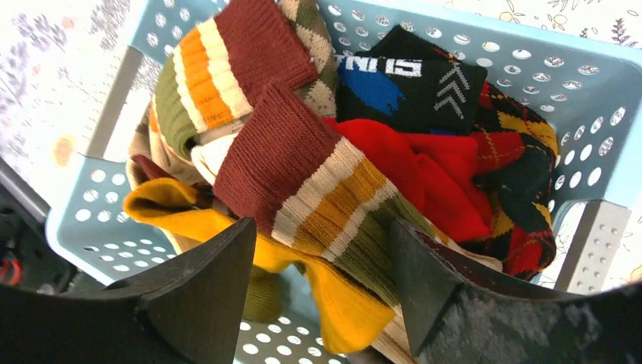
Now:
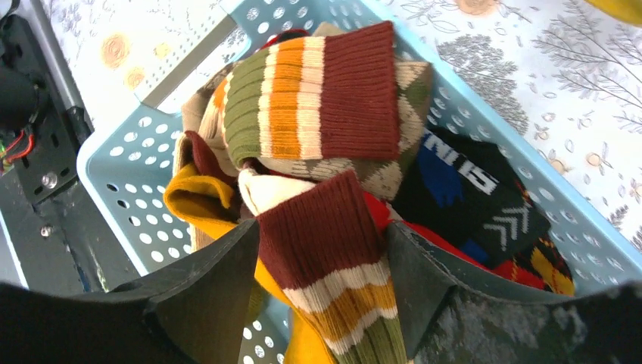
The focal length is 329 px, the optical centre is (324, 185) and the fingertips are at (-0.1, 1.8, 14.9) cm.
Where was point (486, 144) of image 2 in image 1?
[392, 32]
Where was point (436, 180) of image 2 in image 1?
[372, 93]
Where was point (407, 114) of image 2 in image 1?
[309, 38]
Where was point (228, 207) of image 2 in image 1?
[195, 201]
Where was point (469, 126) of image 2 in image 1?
[371, 27]
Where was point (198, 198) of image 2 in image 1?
[166, 208]
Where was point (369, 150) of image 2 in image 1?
[288, 80]
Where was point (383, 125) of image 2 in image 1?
[291, 54]
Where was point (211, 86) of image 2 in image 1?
[146, 120]
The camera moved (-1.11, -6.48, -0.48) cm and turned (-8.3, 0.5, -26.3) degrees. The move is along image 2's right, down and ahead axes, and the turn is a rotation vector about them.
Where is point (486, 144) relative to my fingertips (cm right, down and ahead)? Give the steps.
In image 1: (392, 32)
Lens distortion: small
Without the rotation = (392, 32) rotated by (8.3, -0.5, 26.3) degrees = (470, 22)
Parallax in y = 22 - 144 = -122 px
Pixels from centre = 22 - 185 = -163 px
Depth = (focal length · move down - pixels from centre · move ahead) / parallax = (329 · (-6.48) - (-163) · (-0.48)) / (-122) = (-2131.92 - 78.24) / (-122) = -2210.16 / (-122) = 18.1 cm
Right of the camera = (x - centre x) · depth / focal length = (486 - 324) · 18.1 / 329 = 8.9 cm
Down from the camera = (y - centre y) · depth / focal length = (144 - 185) · 18.1 / 329 = -2.3 cm
Offset = (right, down, depth) - fingertips = (8.9, -2.3, 18.1) - (-0.1, 1.8, 14.9) = (9.0, -4.1, 3.2) cm
If I closed now, would that point be between the fingertips? no
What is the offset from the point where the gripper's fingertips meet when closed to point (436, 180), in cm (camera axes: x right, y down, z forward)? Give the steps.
In image 1: (372, 93)
Lens distortion: small
Without the rotation = (372, 93) rotated by (8.3, -0.5, 26.3) degrees = (420, 73)
Parallax in y = 73 - 180 = -107 px
Pixels from centre = 73 - 185 = -112 px
Depth = (focal length · move down - pixels from centre · move ahead) / parallax = (329 · (-6.48) - (-112) · (-0.48)) / (-107) = (-2131.92 - 53.76) / (-107) = -2185.68 / (-107) = 20.4 cm
Right of the camera = (x - centre x) · depth / focal length = (436 - 324) · 20.4 / 329 = 6.9 cm
Down from the camera = (y - centre y) · depth / focal length = (180 - 185) · 20.4 / 329 = -0.3 cm
Offset = (right, down, depth) - fingertips = (6.9, -0.3, 20.4) - (-0.1, 1.8, 14.9) = (7.0, -2.1, 5.5) cm
If I closed now, would that point be between the fingertips? no
